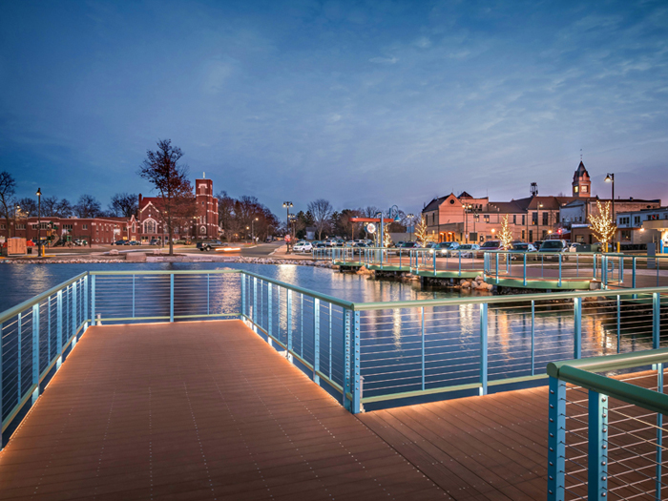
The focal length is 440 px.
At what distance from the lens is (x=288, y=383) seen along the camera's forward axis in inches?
216

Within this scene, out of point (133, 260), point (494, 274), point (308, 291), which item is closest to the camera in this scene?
point (308, 291)

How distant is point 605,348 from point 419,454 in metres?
10.4

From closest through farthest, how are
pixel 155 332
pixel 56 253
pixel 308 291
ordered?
pixel 308 291
pixel 155 332
pixel 56 253

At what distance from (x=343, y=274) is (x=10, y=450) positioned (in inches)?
1149

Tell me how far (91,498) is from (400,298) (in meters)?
18.8

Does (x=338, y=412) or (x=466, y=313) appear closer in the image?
(x=338, y=412)

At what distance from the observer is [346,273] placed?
33.4 meters

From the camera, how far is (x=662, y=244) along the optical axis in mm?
31469

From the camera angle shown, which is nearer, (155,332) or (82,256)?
(155,332)

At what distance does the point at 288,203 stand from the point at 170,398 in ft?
189

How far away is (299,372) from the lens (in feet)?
19.5

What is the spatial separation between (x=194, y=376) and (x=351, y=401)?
235 cm

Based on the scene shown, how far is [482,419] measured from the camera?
4.34 m

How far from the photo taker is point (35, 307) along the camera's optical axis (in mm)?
4887

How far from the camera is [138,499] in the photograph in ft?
9.70

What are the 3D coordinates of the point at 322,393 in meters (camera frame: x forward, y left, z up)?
(5.06, 0.14, -1.63)

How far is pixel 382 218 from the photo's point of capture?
109 feet

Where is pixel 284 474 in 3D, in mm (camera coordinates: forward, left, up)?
(3264, 362, -1650)

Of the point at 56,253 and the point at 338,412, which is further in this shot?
the point at 56,253

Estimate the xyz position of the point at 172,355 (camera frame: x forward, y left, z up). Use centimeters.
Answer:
(686, 250, -162)

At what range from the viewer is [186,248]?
62.8 meters

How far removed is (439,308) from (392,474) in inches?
619
